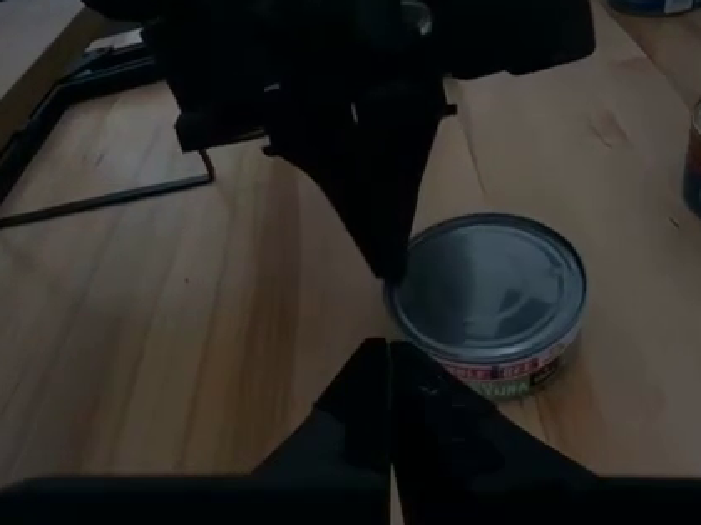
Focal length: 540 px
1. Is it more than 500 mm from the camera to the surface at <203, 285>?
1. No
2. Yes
1
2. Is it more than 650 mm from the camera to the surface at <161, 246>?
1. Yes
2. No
2
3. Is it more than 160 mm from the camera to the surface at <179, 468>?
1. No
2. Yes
2
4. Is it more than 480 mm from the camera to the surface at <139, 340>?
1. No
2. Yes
1
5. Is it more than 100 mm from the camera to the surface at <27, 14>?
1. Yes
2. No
1
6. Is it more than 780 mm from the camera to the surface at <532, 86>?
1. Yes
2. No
2
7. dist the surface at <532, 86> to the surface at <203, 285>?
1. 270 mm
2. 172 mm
1
